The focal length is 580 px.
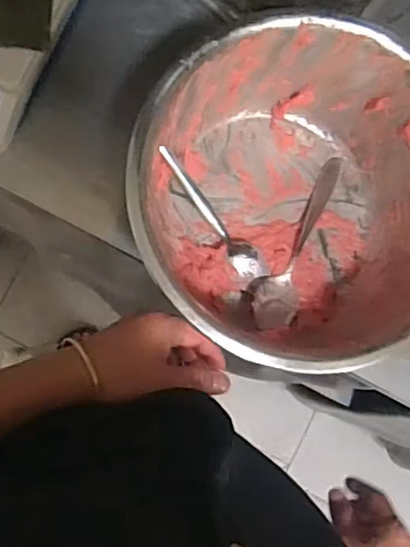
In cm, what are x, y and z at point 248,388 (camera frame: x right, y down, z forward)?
(9.9, 28.2, 143.6)

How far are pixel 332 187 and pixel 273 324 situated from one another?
16.0cm

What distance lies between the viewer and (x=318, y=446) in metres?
1.432

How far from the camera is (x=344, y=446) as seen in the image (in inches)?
56.16

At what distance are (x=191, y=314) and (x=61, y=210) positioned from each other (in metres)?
0.183

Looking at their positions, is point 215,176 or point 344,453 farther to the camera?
point 344,453

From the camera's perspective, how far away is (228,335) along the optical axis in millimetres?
457

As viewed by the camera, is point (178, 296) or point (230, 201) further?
point (230, 201)

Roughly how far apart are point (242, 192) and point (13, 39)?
258 mm

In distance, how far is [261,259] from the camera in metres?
0.566

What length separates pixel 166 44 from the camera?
576mm

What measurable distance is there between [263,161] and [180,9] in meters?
0.175

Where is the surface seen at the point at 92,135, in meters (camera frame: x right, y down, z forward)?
(-0.115, -0.138, 0.572)

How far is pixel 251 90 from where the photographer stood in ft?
1.851

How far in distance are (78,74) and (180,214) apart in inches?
7.10

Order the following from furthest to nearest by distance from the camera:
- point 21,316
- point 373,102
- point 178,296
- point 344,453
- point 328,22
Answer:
point 344,453, point 21,316, point 373,102, point 328,22, point 178,296

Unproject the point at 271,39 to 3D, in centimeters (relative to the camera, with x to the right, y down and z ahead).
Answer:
(5.2, -19.7, 49.8)

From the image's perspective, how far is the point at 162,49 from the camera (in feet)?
1.890

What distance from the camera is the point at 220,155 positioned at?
0.588m

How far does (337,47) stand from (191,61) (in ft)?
0.441

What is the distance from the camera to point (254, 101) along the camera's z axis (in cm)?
58.1

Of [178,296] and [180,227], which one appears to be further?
[180,227]

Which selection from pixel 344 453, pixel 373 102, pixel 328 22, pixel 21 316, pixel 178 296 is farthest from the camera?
pixel 344 453
